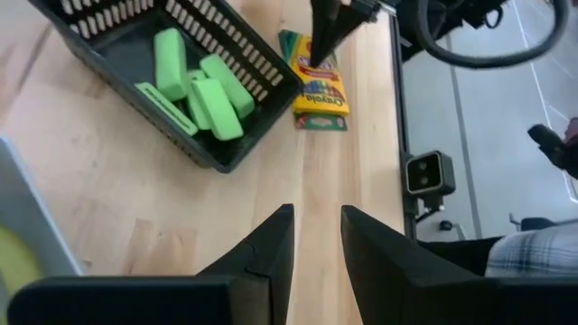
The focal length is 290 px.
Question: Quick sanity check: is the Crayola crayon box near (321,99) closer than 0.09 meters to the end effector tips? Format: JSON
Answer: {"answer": false}

